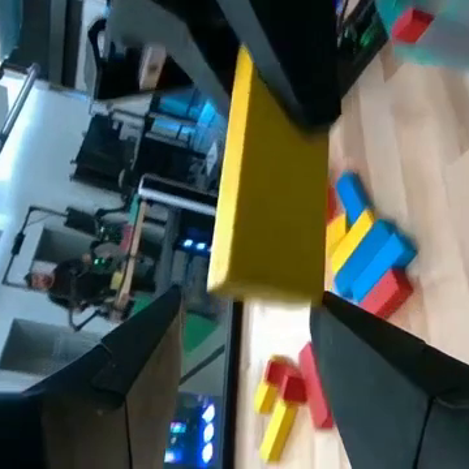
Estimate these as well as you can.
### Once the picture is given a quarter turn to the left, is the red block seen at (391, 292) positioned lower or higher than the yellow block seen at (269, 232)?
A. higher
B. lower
A

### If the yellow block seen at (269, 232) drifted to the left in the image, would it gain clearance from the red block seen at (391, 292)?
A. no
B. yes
B

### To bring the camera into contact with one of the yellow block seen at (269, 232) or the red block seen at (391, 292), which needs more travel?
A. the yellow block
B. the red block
B

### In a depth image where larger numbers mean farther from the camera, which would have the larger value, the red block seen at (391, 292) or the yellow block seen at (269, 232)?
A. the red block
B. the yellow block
A

